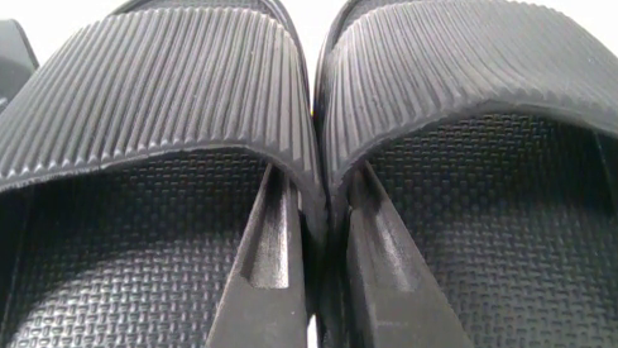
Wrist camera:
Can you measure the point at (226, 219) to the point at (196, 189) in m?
0.013 m
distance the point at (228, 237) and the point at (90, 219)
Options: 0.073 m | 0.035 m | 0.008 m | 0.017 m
0.035 m
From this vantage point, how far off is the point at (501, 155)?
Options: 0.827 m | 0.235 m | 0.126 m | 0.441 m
0.126 m
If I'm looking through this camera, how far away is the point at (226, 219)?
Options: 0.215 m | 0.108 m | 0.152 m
0.108 m
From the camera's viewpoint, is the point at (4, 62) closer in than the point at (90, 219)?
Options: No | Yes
No
